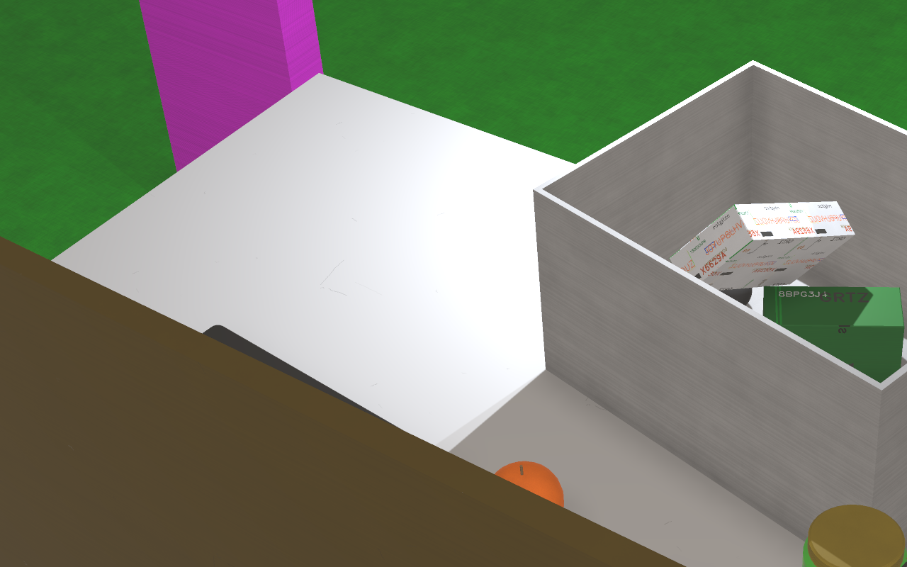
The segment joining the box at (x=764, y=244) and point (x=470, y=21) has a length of 2.2 m.
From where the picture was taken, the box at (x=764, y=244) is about 1.6 m away.
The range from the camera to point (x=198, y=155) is 3.1 m.
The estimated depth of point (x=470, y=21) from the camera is 3.7 m.
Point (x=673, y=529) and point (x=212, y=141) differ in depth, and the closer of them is point (x=673, y=529).
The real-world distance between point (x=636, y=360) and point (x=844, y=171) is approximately 0.3 m.
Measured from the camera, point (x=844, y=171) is 1.7 m away.
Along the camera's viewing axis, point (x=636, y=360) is 1.6 m out.
